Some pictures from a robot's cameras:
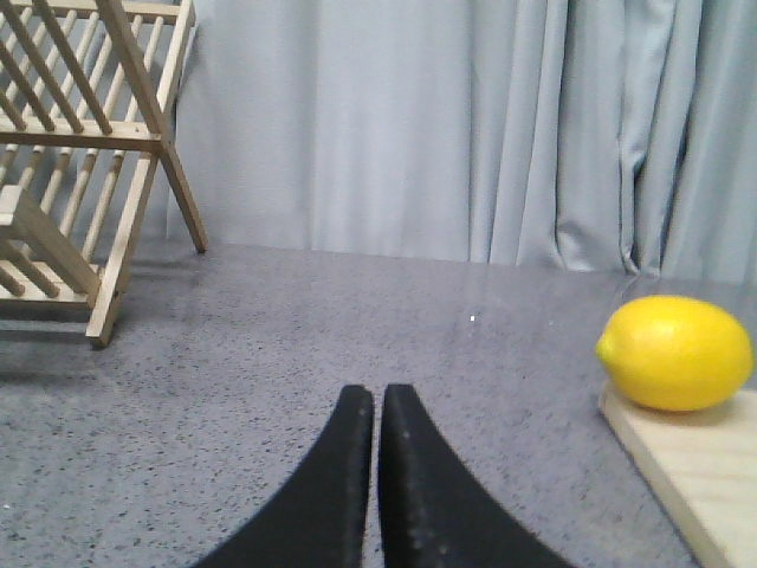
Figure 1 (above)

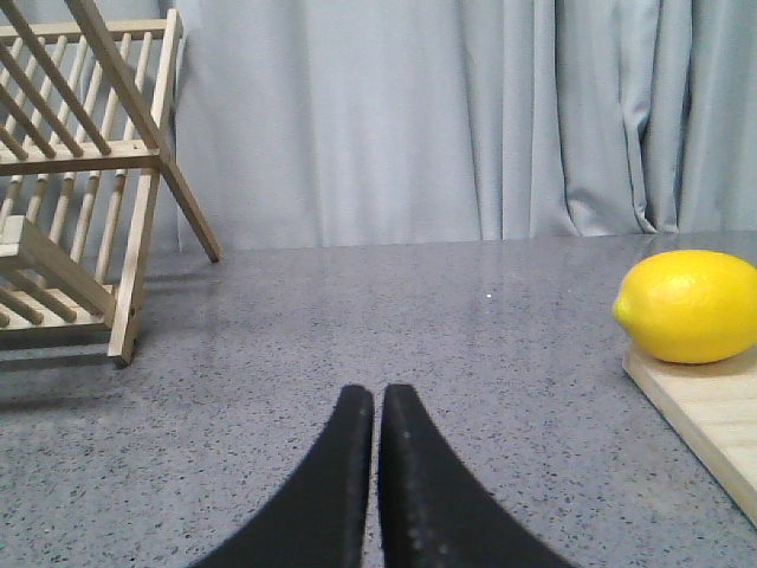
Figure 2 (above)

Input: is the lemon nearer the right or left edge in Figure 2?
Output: right
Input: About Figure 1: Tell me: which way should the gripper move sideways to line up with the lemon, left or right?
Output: right
